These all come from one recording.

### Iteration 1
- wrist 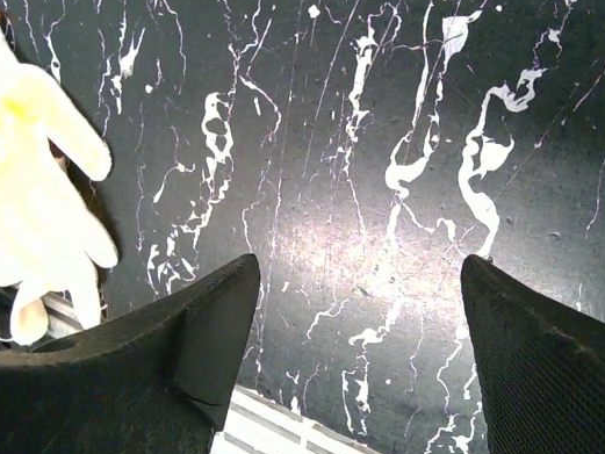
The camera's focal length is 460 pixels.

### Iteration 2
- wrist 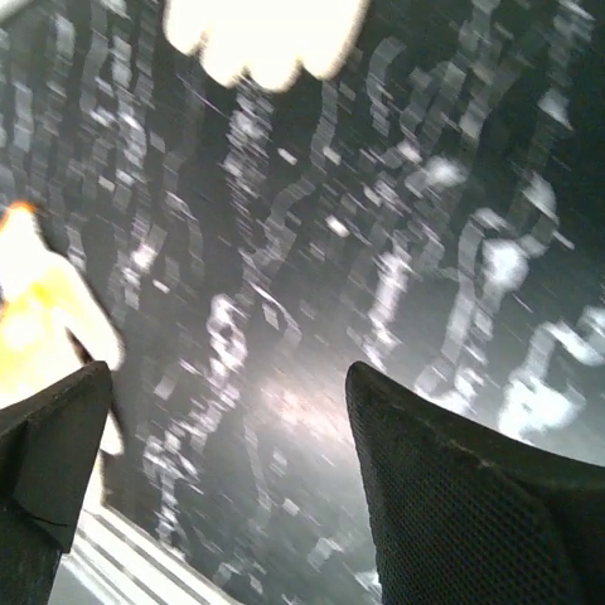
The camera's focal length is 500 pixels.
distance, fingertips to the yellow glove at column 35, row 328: 0.30 meters.
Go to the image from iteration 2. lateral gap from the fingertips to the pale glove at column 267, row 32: 0.02 meters to the right.

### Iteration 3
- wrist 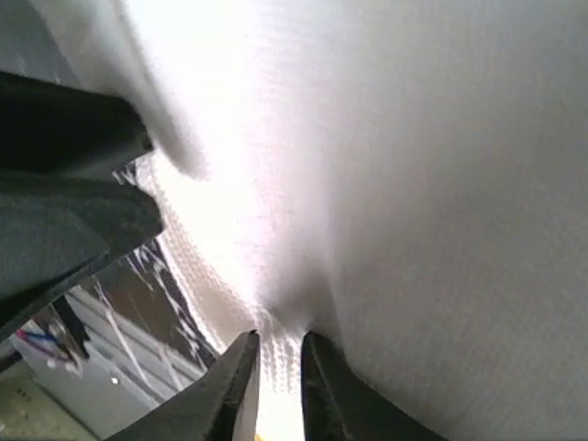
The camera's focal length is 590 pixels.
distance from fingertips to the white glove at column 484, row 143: 0.08 meters.
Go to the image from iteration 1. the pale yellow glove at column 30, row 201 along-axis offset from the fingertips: 0.14 meters.
